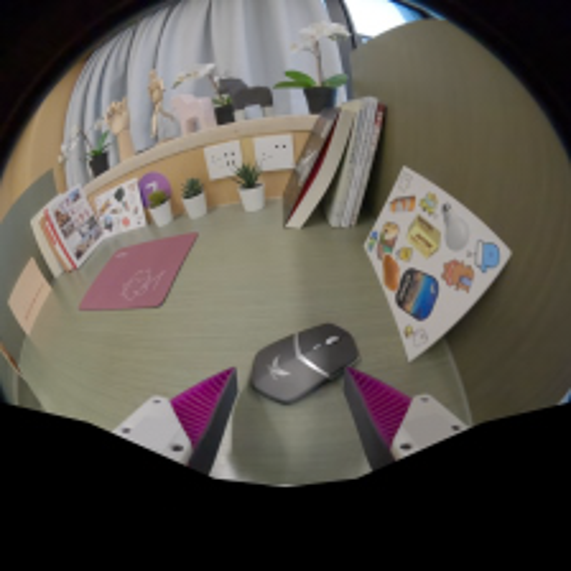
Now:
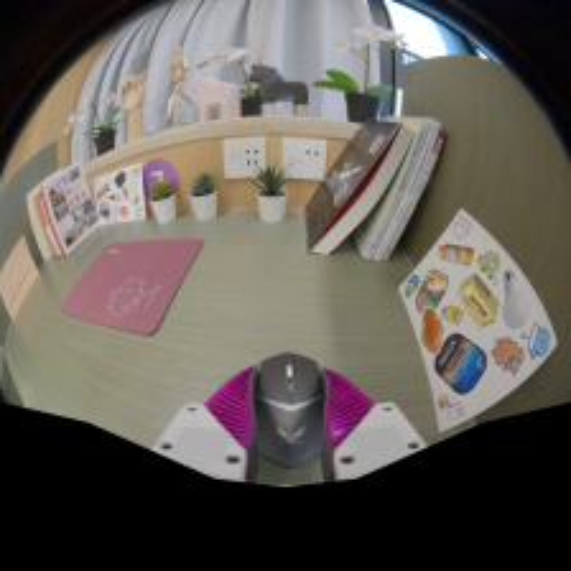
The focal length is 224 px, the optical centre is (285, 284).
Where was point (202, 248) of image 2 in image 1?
[197, 238]
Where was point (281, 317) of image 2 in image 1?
[261, 277]
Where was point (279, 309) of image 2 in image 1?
[259, 272]
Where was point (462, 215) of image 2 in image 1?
[405, 171]
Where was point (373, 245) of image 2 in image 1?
[338, 214]
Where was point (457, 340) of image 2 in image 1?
[411, 274]
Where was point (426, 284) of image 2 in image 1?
[383, 235]
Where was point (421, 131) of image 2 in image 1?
[361, 109]
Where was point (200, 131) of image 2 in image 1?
[183, 143]
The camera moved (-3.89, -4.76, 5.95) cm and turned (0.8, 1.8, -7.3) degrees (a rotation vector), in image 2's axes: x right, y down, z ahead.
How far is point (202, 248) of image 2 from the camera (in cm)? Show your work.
Same point in image 1: (197, 238)
Lens distortion: too large to triangulate
Depth by eye ≈ 36.1 cm
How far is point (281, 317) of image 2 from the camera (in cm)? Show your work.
Same point in image 1: (261, 277)
Lens distortion: small
Corrected for the turn = (261, 277) rotated by (-0.8, -1.8, 7.3) degrees = (255, 277)
Disparity in y = 277 - 317 = -40 px
Pixels from centre = 277 - 284 = -7 px
Depth = (focal length · move down - pixels from centre · move ahead) / disparity = (224 · (-4.76) - (-7) · 5.95) / (-40) = (-1066.24 - (-41.65)) / (-40) = -1024.59 / (-40) = 25.6 cm
